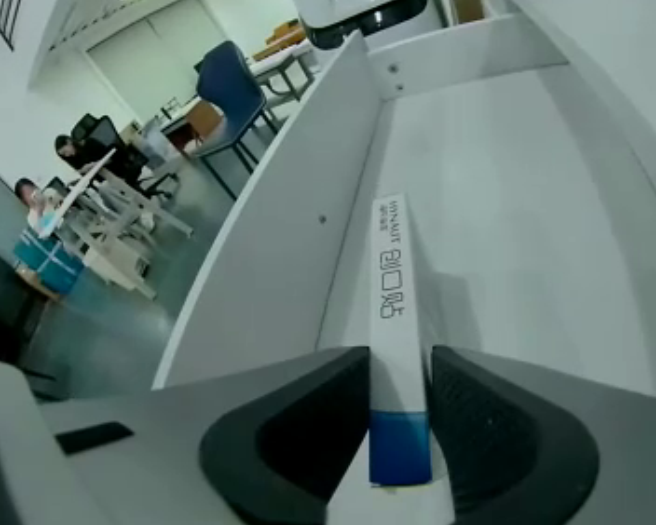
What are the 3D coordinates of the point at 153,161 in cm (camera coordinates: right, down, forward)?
(-298.1, -155.4, 437.6)

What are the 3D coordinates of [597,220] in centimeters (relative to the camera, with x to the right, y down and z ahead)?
(19.6, -2.4, 14.7)

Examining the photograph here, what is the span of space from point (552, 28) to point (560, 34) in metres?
0.015

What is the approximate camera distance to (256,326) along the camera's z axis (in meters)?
0.187

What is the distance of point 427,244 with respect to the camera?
224 millimetres

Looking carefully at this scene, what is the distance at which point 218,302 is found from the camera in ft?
0.545

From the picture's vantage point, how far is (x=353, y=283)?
247 mm

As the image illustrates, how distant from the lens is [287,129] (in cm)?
21.3

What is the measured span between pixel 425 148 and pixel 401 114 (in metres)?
0.096

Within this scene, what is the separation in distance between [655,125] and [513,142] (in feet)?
0.665

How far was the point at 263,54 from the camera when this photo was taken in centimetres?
501.7

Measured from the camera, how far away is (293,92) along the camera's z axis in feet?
6.891

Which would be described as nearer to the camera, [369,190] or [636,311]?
[636,311]

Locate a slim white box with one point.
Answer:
(390, 285)

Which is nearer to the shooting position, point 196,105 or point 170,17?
point 196,105

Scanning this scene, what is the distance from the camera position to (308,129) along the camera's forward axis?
0.766ft

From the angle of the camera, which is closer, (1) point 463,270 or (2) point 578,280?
(2) point 578,280

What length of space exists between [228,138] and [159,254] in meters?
1.332
